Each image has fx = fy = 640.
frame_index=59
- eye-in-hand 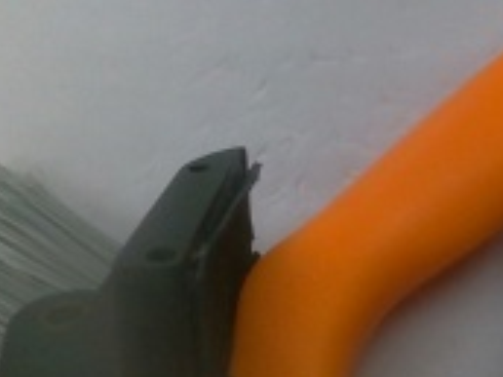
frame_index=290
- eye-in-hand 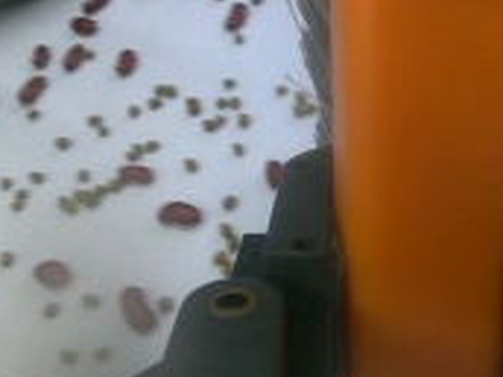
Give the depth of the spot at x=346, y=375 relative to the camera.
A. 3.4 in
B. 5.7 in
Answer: A
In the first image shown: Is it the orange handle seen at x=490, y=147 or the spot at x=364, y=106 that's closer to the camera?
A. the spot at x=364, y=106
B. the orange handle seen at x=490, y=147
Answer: B
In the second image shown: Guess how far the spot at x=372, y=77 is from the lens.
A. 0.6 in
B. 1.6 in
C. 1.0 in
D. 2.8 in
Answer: D
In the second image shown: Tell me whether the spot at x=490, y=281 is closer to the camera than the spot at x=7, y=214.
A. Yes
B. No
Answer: A
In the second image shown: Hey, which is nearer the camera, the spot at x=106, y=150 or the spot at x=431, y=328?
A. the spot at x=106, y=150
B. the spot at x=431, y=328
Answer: B
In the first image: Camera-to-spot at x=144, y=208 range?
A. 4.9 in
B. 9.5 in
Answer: A
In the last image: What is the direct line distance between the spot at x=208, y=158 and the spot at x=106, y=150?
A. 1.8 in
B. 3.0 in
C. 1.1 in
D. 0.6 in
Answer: A
